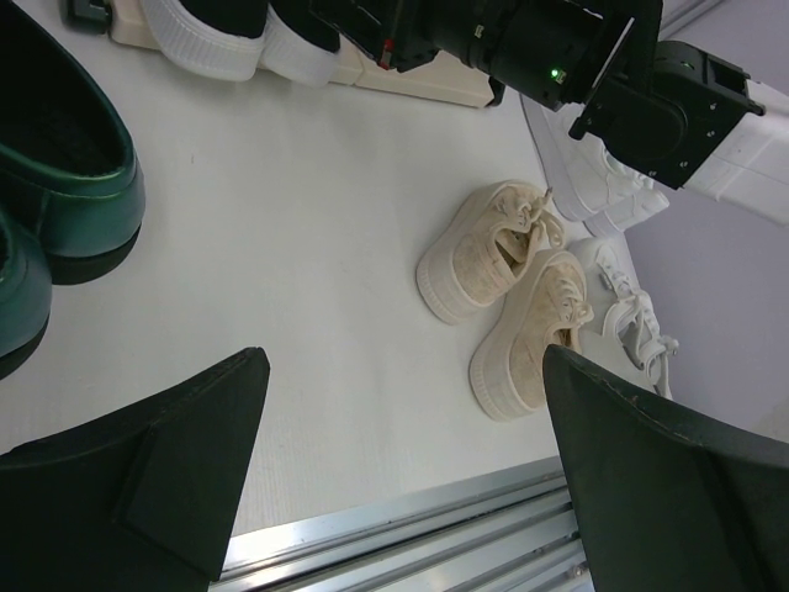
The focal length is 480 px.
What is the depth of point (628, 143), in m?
0.277
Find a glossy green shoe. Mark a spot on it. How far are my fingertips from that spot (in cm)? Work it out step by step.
Where the fingertips would meet: pixel (404, 359), depth ≈ 14.9 cm
Glossy green shoe: pixel (69, 160), depth ≈ 28.2 cm
Forward = object depth − fingertip depth = 28.2 − 14.9 = 13.3 cm
Right of the fingertips ≈ -19.7 cm
Down from the fingertips ≈ -10.0 cm
Distance = √(forward² + right² + down²) = √(13.3² + (-19.7)² + (-10.0)²) = 25.8 cm
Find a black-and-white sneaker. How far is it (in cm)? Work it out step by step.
Position in the image: (212, 37)
Edge pixels: (157, 40), (263, 40)
Size in the image = 263 − 157 = 106 px
True size ≈ 7.2 cm
Distance = focal length × true size ÷ size in the image = 480 × 7.2 ÷ 106 = 32.6 cm
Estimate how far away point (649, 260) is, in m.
0.883
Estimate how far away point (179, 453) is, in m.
0.093
